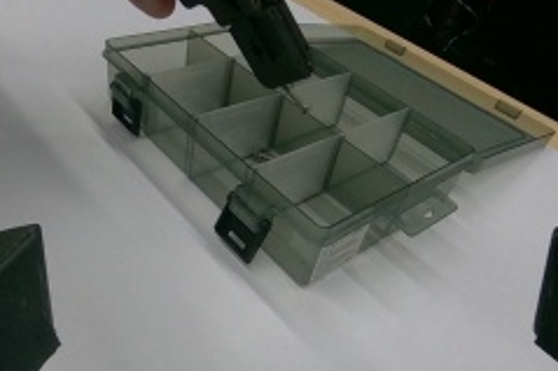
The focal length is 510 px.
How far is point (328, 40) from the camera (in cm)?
44.6
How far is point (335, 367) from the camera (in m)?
0.215
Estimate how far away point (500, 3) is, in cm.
176.4
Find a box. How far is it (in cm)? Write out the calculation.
Location: (328, 159)
Edges: (106, 49), (439, 218)
Size in pixels = sqrt((439 - 106)^2 + (218 - 49)^2) = 373 px
Actual size ≈ 21.5 cm
Depth = focal length * actual size / size in pixels = 510 * 21.5 / 373 = 29.4 cm
